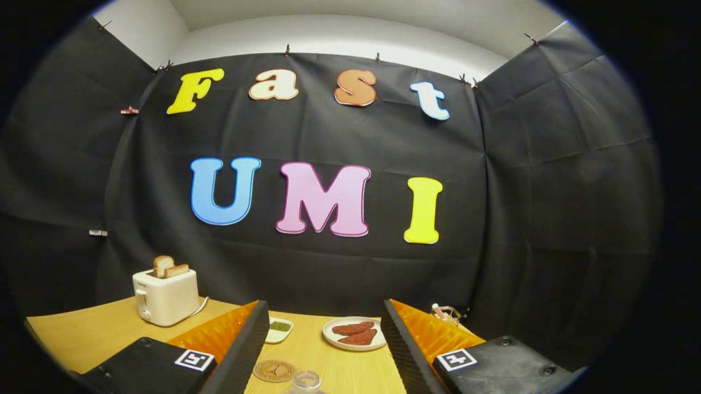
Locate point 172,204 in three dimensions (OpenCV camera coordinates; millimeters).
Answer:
(-744, 24, 768)

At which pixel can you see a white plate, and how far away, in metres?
(355, 333), 0.496 metres

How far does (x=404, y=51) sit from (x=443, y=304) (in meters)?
1.502

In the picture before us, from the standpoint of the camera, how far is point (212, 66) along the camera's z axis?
91.0 cm

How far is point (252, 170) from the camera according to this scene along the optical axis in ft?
2.738

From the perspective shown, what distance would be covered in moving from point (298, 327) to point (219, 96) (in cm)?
113.0

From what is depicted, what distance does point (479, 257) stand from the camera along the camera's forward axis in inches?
34.16

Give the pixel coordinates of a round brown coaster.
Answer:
[275, 371]

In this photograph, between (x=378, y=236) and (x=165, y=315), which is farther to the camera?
(x=378, y=236)

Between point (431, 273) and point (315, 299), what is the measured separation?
0.463 metres

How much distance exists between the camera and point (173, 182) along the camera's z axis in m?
0.789

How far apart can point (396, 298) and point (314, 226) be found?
0.452 meters

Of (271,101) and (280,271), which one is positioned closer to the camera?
(280,271)

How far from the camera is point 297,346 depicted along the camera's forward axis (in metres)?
0.413

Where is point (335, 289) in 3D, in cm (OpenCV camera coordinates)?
(-4.8, 38.7, 78.4)

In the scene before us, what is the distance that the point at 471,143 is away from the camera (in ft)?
3.191

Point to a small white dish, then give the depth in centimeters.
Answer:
(280, 328), 47.9 centimeters

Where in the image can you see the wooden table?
[360, 386]

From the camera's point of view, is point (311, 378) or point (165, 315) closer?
point (311, 378)

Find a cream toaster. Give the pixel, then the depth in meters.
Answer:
[165, 294], 0.400 meters

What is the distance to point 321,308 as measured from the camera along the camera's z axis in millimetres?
765

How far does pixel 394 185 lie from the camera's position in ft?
2.896
